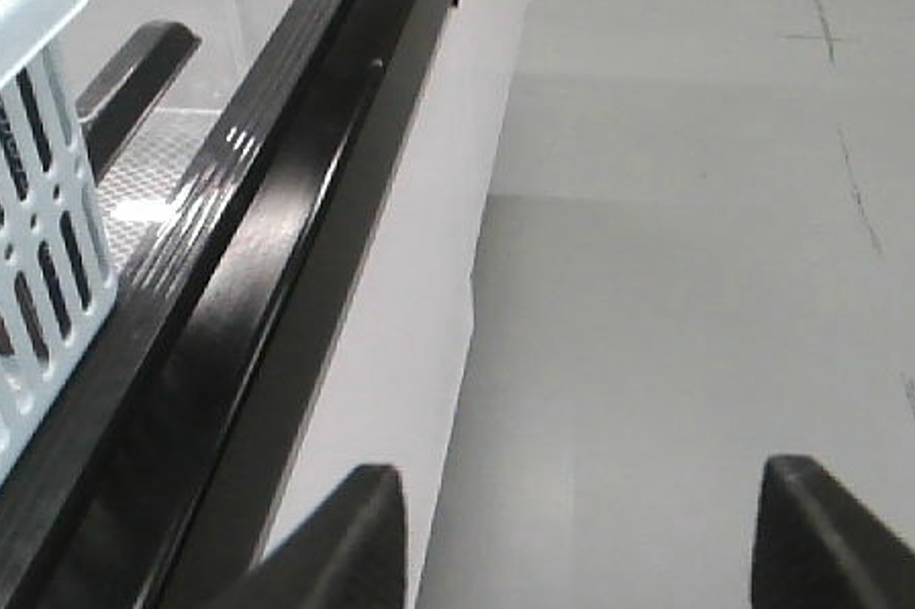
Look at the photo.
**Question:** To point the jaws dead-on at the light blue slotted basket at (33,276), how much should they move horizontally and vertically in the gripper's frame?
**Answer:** left: 18.1 centimetres / down: 5.4 centimetres

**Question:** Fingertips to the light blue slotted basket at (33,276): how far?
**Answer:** 28.9 centimetres

